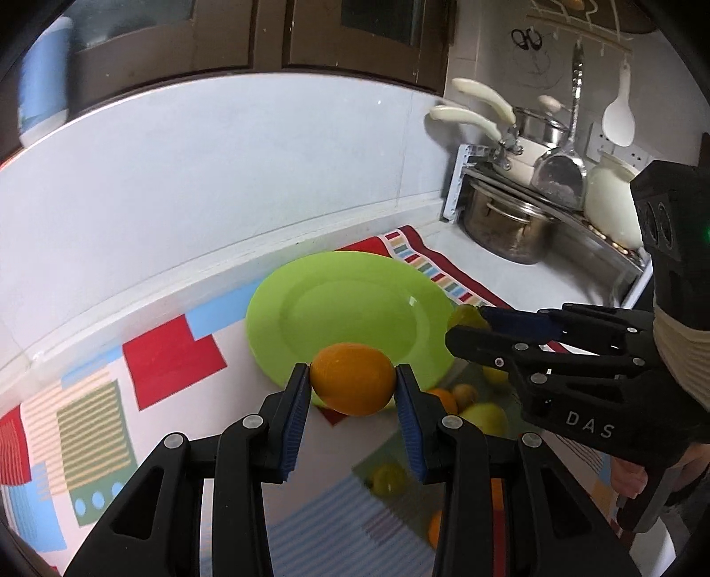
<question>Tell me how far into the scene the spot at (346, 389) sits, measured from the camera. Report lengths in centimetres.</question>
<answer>About 10.5 centimetres from the camera.</answer>
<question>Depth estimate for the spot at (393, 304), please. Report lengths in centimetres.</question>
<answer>About 31.3 centimetres.</answer>
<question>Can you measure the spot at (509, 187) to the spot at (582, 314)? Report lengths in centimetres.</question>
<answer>Estimated: 34.3 centimetres.</answer>
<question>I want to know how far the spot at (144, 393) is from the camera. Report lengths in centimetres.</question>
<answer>19.7 centimetres from the camera.</answer>
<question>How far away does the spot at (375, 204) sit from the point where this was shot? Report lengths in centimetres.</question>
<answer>Around 40.2 centimetres.</answer>
